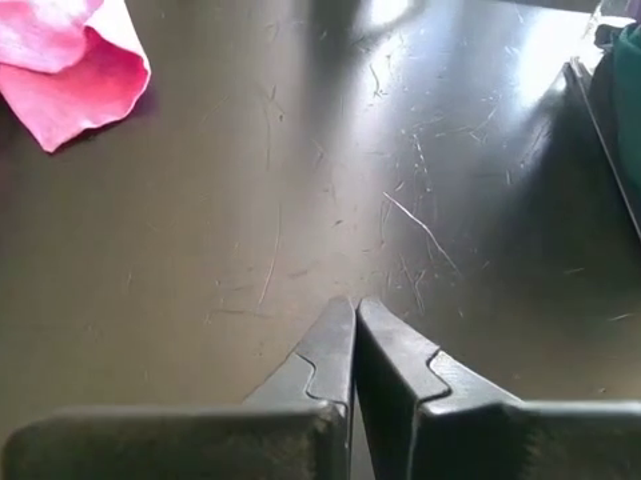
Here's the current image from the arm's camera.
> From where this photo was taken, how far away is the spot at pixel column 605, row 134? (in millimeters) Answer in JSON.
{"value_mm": 300}
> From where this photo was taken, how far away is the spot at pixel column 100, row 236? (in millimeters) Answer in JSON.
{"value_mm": 205}
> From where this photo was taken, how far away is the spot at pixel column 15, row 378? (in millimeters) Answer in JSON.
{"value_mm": 167}
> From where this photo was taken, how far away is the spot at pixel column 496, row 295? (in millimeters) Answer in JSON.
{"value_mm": 218}
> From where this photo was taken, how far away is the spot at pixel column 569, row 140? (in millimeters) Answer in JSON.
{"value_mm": 292}
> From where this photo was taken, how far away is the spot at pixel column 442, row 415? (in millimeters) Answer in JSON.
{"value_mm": 54}
